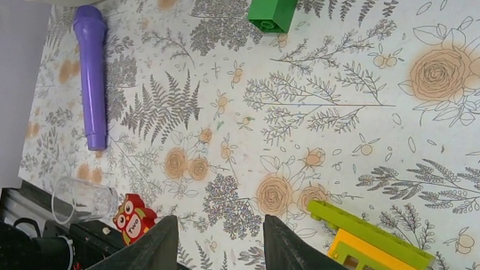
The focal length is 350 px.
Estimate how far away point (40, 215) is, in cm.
66.2
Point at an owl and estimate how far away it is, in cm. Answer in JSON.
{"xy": [132, 219], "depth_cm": 44.9}
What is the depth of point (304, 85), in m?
0.337
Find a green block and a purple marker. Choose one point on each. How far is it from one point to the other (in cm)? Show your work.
Green block: pixel (273, 4), depth ≈ 33.0 cm
Purple marker: pixel (90, 27), depth ≈ 53.5 cm
Difference in the image plane ≈ 26.2 cm
Depth difference = 53.5 − 33.0 = 20.5 cm
Distance = √(difference in the image plane² + depth difference²) = √(26.2² + 20.5²) = 33.3 cm
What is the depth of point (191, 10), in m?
0.447
